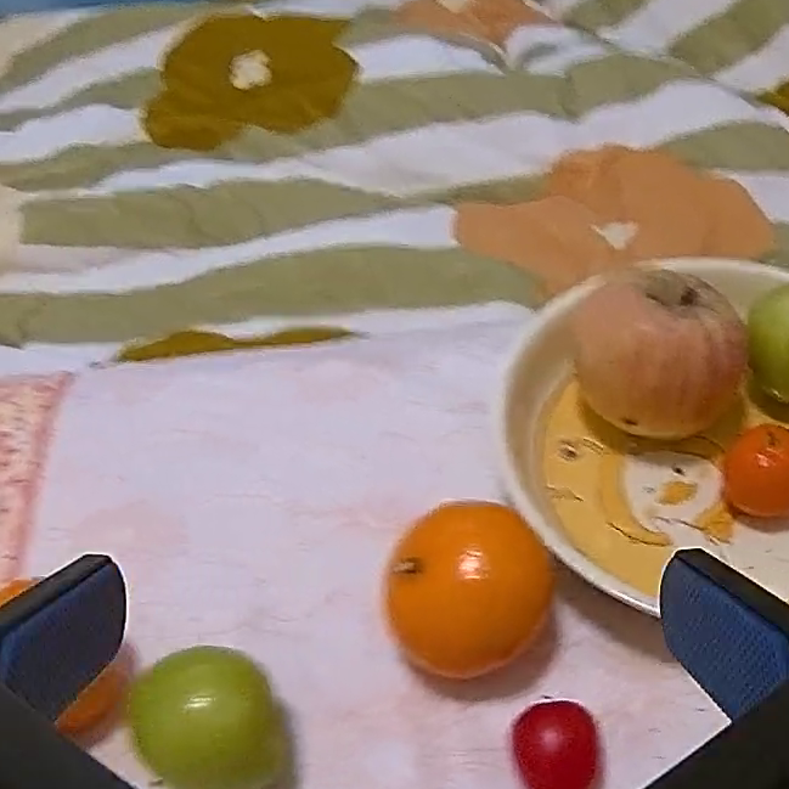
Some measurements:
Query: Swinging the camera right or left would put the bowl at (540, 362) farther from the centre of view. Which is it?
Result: Left.
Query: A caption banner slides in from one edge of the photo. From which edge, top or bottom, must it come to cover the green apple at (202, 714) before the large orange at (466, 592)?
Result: Bottom.
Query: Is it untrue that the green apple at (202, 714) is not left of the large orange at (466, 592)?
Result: Yes.
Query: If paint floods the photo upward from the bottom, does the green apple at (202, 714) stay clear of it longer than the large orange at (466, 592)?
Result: No.
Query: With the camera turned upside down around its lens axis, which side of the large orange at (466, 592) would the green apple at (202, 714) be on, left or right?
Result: Right.
